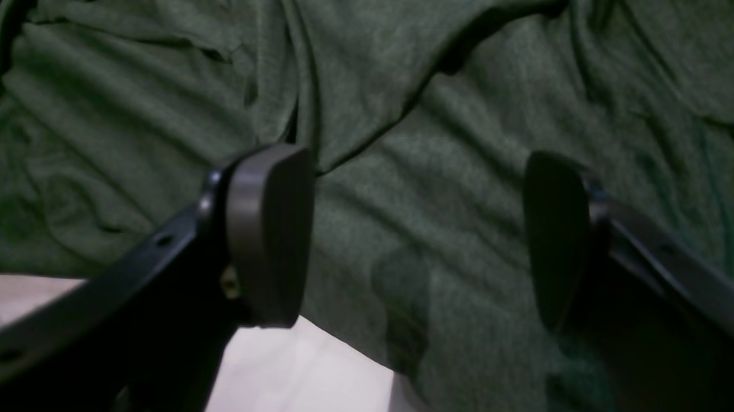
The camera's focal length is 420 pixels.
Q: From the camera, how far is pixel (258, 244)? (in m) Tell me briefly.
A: Measured from the camera, pixel (258, 244) is 0.079 metres away.
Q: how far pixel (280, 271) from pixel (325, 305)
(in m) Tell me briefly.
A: Measured in 3D, the distance from pixel (280, 271) to pixel (325, 305) is 0.116 metres.
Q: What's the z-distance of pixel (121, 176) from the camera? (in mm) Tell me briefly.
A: Pixel (121, 176) appears at a camera distance of 253 millimetres.
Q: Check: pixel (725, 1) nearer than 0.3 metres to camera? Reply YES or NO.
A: YES
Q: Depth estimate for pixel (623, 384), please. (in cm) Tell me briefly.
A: Along the camera's viewing axis, pixel (623, 384) is 7.0 centimetres out.
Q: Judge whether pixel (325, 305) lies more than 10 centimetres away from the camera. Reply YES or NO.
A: YES
